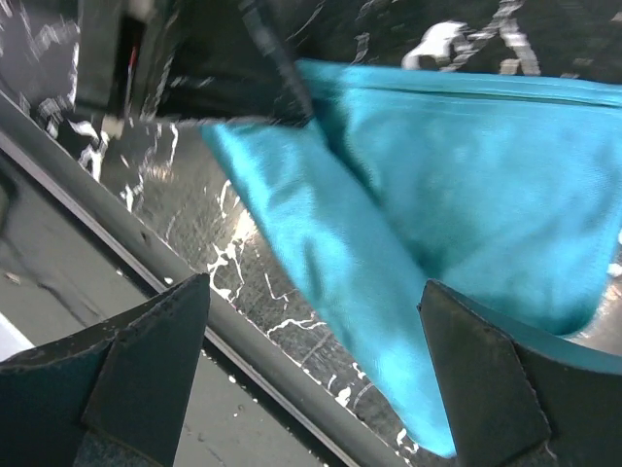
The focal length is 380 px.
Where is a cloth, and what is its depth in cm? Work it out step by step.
Position in the image: (473, 182)
Edges: (311, 303), (599, 83)
Span in pixels = sqrt((599 - 311)**2 + (303 - 83)**2) = 362 px
Actual span ~ 16.5 cm
Depth = focal length * actual span / span in pixels = 380 * 16.5 / 362 = 17.3 cm
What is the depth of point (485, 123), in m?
0.183
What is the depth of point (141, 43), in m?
0.121
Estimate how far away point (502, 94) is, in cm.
17.8
